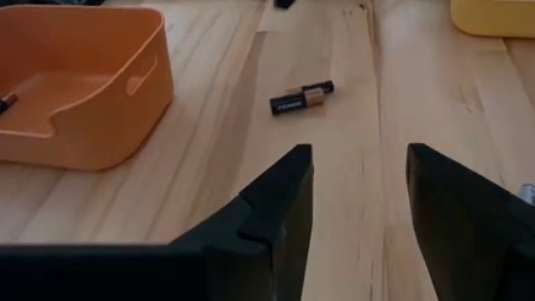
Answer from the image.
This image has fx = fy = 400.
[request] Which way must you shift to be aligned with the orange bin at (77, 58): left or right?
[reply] left
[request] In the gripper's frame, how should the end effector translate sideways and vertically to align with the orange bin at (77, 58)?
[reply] left 0.261m; down 0.049m
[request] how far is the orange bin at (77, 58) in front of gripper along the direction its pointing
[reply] around 0.294m
